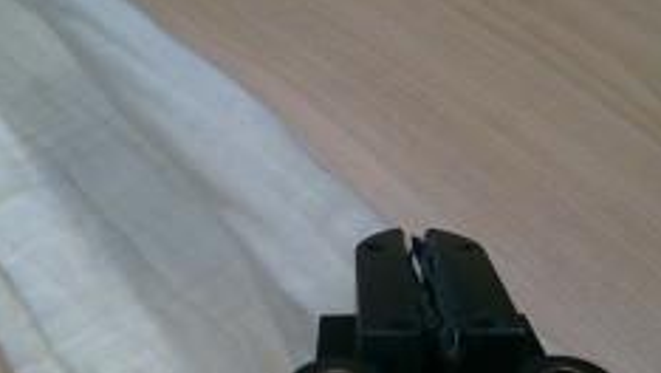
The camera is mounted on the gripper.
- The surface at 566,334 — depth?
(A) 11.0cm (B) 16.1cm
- (B)
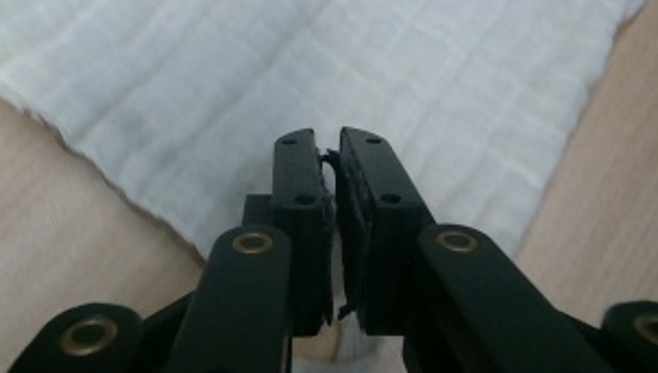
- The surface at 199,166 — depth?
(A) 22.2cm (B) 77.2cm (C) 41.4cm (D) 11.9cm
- (D)
